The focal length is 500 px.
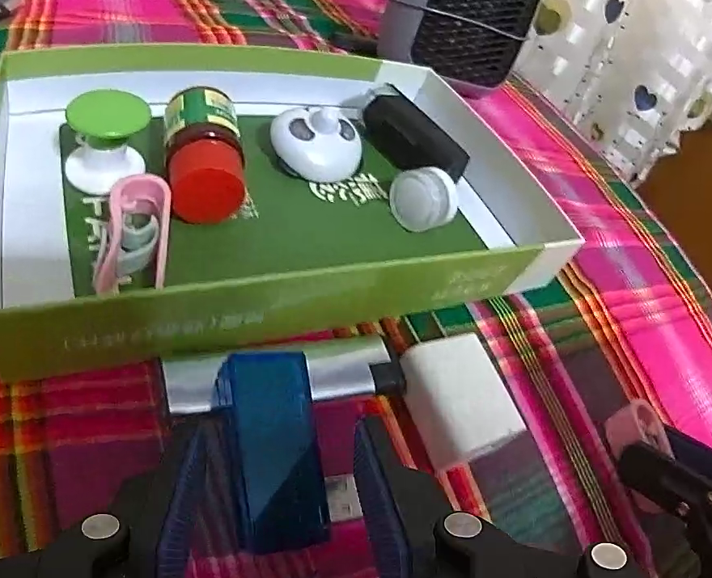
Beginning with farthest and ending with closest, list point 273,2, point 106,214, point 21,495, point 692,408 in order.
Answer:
point 273,2 > point 692,408 > point 106,214 > point 21,495

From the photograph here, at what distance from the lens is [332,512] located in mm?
123

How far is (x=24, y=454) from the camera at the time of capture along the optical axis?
0.349ft

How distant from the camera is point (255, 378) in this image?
4.86 inches

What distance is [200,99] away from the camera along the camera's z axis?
181mm

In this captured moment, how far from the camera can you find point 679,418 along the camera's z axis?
227 mm

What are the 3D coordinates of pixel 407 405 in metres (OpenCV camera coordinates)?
(0.018, 0.038, 0.161)

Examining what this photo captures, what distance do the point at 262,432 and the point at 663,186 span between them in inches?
42.71

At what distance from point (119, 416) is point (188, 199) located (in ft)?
0.265

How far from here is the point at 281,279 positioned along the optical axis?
0.134m

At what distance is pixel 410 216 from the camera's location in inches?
8.64

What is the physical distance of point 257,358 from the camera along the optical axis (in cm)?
12.6

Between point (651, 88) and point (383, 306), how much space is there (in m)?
0.877

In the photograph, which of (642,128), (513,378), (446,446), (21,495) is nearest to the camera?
(21,495)

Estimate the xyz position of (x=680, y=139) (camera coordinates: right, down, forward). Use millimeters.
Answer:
(698, -311, 859)

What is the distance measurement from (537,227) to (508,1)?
0.187 meters

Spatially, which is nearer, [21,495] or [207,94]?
[21,495]

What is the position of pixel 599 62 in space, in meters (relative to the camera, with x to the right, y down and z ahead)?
(0.473, -0.418, 0.788)

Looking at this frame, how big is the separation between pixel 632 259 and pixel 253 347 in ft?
0.916

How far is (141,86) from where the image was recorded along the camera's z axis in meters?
0.208

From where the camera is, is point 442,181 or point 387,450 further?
point 442,181

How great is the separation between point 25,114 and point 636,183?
105.7 centimetres

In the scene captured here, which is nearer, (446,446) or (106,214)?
(446,446)
